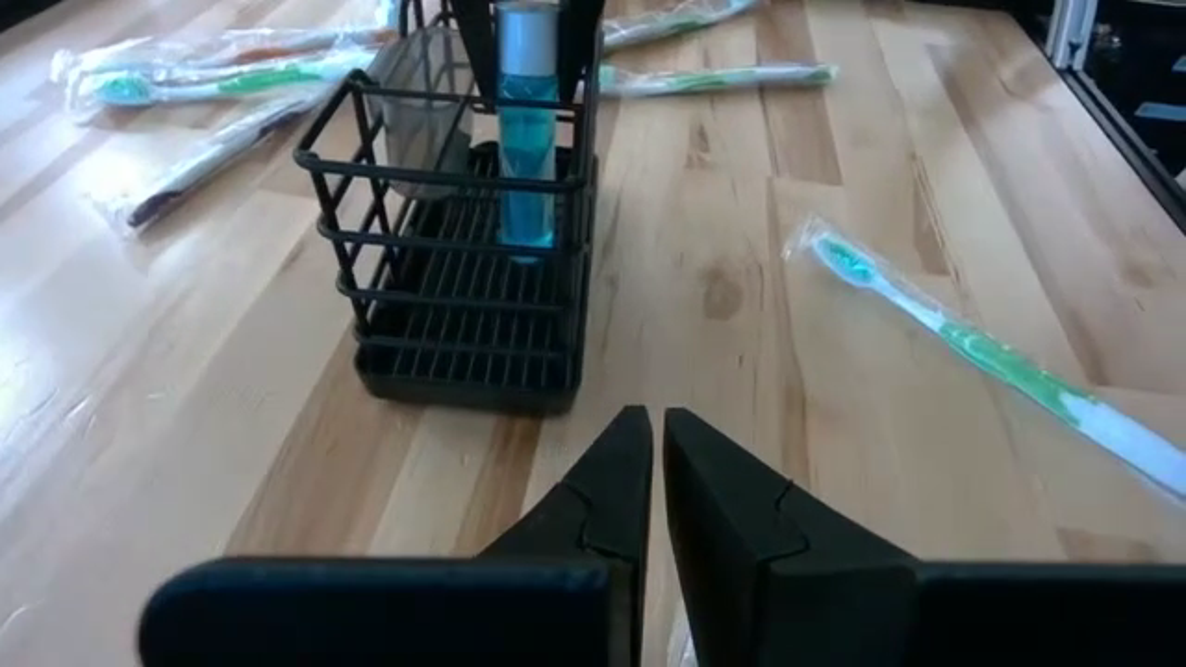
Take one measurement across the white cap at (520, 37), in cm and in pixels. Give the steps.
Real size ~ 1.9 cm
Endpoints: (499, 37), (556, 37)
Apparent size = 556 - 499 = 57 px
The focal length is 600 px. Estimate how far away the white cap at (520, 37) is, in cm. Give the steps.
Distance = focal length * real size / apparent size = 600 * 1.9 / 57 = 20.0 cm
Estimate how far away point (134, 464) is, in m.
0.199
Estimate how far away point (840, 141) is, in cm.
36.5
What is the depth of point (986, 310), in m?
0.275
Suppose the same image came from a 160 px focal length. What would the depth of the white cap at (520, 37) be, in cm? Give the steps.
Distance = focal length * real size / apparent size = 160 * 1.9 / 57 = 5.3 cm
